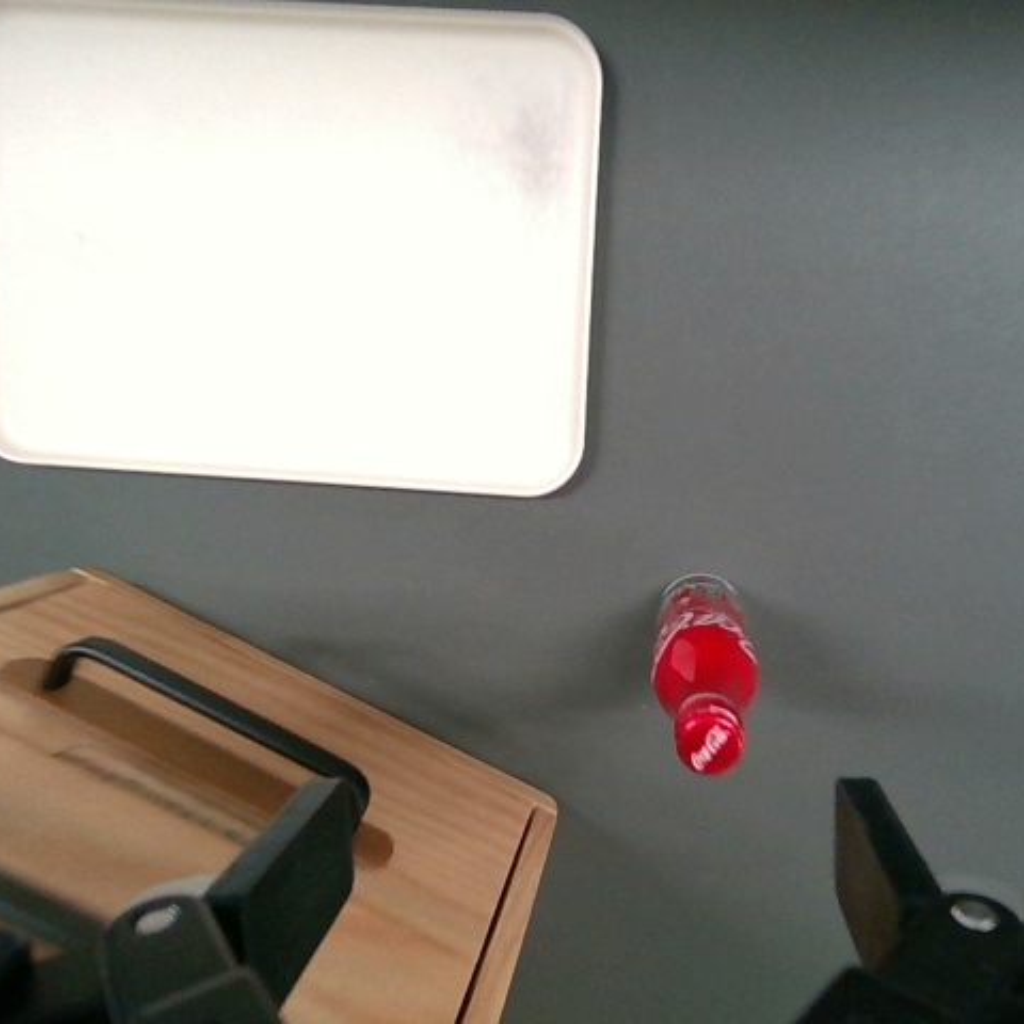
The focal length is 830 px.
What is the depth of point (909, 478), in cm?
48.9
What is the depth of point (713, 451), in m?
0.490
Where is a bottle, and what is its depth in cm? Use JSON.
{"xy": [702, 651], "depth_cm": 38.2}
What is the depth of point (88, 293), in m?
0.485
